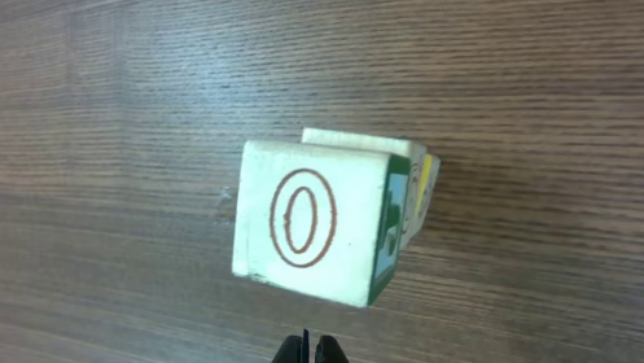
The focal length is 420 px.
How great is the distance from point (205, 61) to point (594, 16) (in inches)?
6.11

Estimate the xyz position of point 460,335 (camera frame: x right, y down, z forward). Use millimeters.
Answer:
(53, 59, 159)

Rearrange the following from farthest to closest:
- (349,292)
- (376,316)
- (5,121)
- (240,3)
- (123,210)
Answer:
(5,121)
(123,210)
(240,3)
(376,316)
(349,292)

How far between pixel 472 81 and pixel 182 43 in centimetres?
13.4

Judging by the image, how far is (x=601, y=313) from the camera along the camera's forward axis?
0.143 metres

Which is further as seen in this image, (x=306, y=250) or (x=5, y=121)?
(x=5, y=121)

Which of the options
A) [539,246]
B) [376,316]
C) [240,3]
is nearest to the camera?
[539,246]

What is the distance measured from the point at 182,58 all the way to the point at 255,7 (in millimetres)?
45

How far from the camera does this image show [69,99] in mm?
231

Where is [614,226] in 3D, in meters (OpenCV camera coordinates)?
(0.098, 0.015, 0.141)

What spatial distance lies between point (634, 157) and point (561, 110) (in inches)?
1.06

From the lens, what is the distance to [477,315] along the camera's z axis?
6.18 inches

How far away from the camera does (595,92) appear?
143 millimetres

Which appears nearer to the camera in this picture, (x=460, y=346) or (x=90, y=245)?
(x=460, y=346)

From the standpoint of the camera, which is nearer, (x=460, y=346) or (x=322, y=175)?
(x=322, y=175)

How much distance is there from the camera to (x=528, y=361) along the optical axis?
15.1 centimetres

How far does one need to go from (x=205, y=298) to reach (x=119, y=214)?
0.219 feet

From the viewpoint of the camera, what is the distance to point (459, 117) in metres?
0.159

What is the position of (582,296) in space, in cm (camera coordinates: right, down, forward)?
(9.0, 4.0, 14.5)

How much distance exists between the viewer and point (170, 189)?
20.7 cm

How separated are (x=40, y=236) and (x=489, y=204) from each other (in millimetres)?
245

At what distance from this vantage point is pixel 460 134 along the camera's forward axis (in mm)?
159

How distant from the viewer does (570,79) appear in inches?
5.74
